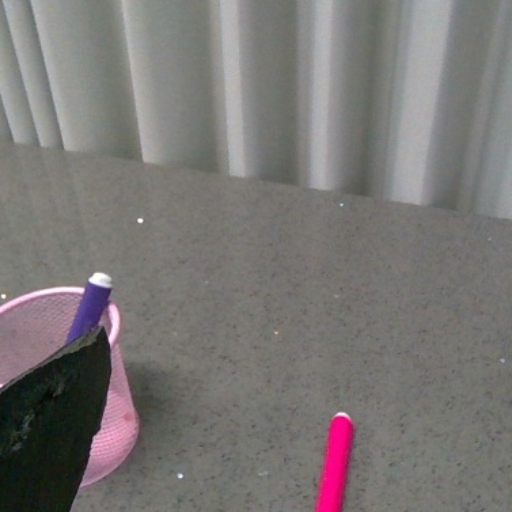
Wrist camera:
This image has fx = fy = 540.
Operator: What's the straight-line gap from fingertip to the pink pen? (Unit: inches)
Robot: 10.6 inches.
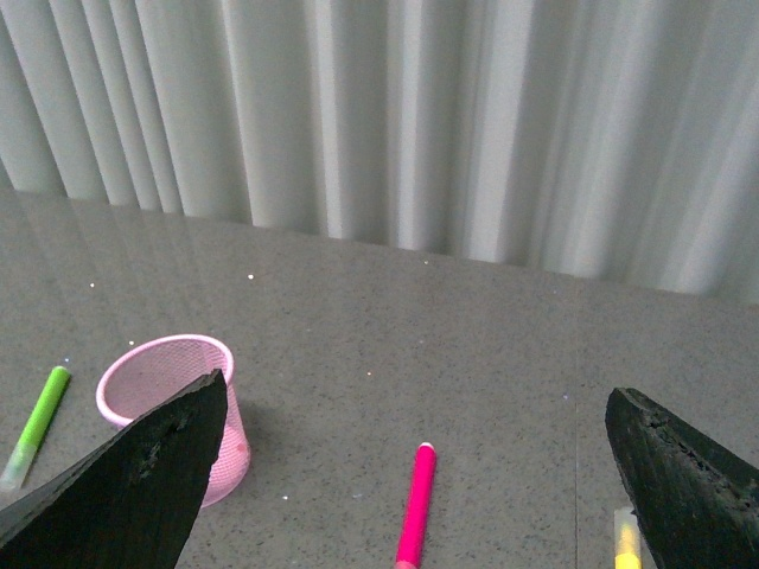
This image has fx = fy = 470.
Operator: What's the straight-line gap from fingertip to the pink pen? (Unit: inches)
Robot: 10.6 inches.
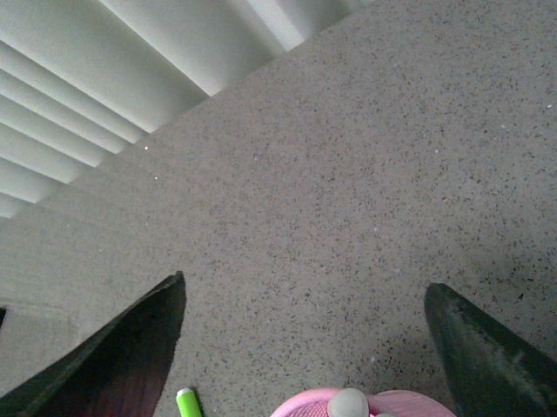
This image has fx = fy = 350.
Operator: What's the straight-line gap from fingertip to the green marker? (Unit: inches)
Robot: 9.8 inches.
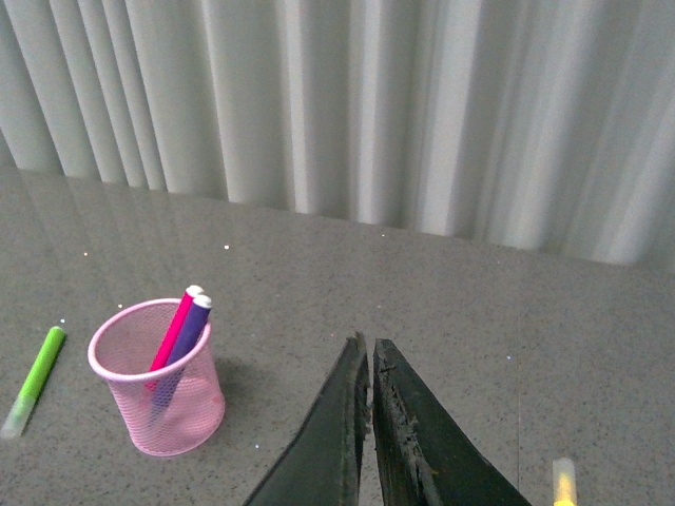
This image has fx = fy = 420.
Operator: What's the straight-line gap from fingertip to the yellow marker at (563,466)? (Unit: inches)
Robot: 12.3 inches.
